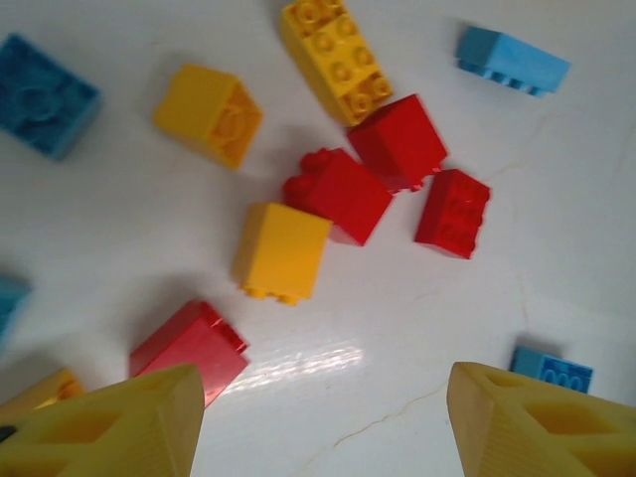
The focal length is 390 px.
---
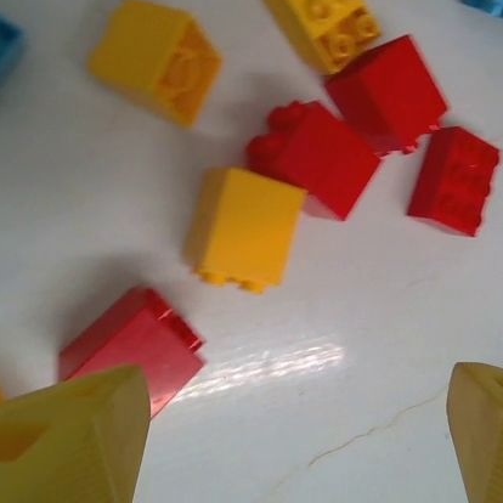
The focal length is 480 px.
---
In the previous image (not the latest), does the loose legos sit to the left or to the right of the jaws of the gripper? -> Right
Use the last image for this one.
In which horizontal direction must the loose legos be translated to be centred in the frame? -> Left
